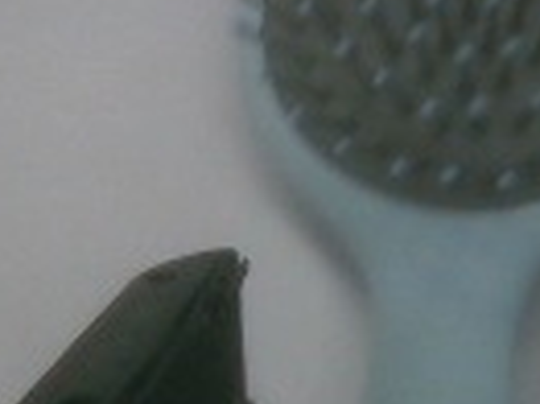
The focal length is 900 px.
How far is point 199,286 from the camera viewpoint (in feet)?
0.296

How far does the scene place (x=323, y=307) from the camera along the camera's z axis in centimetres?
14.7

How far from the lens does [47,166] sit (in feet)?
0.540

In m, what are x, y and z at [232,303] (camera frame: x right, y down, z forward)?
(-0.003, 0.010, 0.093)

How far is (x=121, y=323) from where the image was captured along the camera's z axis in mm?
84

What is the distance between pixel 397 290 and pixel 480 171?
0.021 metres

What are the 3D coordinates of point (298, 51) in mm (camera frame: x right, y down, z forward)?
(5, -22, 137)

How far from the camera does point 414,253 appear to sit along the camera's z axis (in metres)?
0.129

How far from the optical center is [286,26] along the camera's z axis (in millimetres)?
139

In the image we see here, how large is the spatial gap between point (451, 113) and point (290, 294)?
0.042m

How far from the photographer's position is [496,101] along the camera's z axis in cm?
12.7

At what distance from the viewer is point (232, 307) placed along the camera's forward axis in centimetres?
9.3

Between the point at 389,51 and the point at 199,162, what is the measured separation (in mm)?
42

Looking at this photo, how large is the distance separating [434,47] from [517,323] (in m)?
0.045

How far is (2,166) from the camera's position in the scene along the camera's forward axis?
0.167 m

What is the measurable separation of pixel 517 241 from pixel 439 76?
27mm

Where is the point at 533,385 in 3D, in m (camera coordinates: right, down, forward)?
(0.041, 0.029, 0.135)
